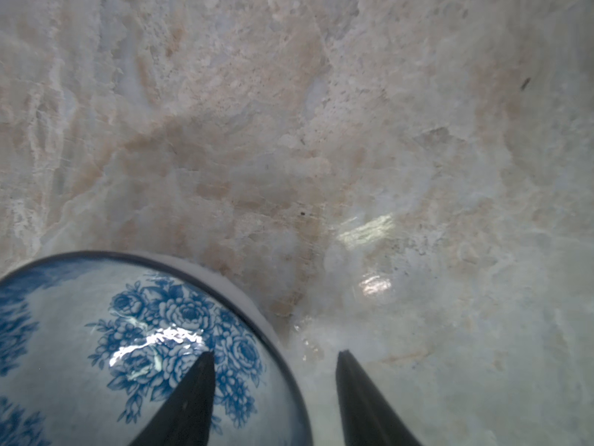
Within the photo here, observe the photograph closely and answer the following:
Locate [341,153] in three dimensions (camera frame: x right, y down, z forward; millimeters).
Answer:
(19, -29, 115)

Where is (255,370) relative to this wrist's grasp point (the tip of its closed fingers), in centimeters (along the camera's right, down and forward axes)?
(-1.0, 1.3, 2.0)

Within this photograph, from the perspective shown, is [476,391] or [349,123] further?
[476,391]

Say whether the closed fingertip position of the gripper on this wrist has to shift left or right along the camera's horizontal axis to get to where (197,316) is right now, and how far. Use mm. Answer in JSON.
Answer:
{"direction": "left", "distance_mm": 39}

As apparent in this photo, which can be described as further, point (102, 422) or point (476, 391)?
point (476, 391)

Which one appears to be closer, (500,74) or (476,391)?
(500,74)

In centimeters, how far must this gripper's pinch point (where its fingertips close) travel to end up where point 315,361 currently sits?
4.6

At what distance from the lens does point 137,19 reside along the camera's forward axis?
0.10m

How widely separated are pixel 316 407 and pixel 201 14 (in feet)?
0.62

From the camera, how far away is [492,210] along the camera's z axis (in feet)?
0.40

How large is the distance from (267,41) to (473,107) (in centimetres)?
9.2

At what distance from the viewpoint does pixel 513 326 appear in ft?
0.43

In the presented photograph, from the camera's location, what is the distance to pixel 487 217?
0.397 feet

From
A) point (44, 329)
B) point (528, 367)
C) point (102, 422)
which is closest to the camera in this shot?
point (44, 329)

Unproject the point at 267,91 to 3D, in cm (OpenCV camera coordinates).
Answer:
(-1.4, -5.4, 11.0)

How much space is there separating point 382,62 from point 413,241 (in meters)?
0.07

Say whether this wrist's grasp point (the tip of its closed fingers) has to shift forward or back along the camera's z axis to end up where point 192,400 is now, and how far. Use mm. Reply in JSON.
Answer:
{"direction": "back", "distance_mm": 26}

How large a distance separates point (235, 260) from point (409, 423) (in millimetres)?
124

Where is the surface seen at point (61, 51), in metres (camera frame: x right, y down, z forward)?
(-0.107, -0.073, 0.104)

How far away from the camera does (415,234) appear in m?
0.12

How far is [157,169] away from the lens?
0.375 feet

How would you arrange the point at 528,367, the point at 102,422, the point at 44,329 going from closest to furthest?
the point at 44,329 < the point at 102,422 < the point at 528,367

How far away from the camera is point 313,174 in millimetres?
116

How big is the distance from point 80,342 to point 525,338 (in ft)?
0.69

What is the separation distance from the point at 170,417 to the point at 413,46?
148mm

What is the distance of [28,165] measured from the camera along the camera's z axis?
0.11m

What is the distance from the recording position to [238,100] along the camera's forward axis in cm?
11.0
